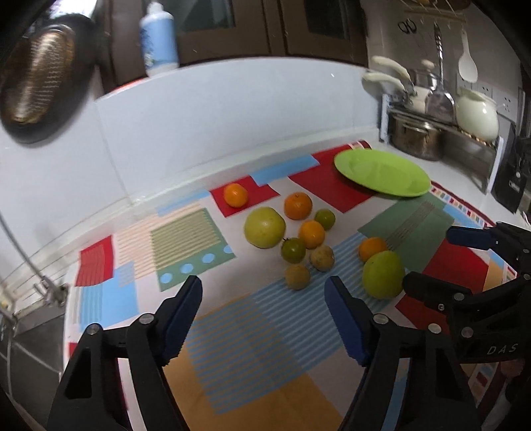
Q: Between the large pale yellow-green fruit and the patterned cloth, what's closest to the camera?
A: the patterned cloth
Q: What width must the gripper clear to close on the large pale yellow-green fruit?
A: approx. 4.9 centimetres
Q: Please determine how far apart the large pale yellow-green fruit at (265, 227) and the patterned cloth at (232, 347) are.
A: approx. 13.6 centimetres
